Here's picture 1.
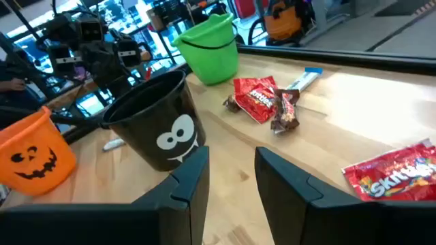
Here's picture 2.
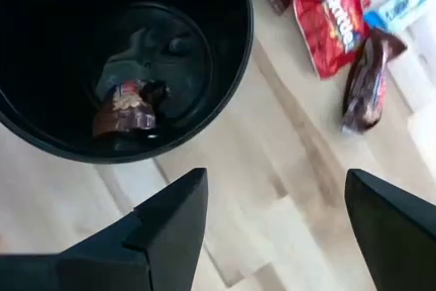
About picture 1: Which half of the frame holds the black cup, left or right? left
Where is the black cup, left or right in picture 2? left
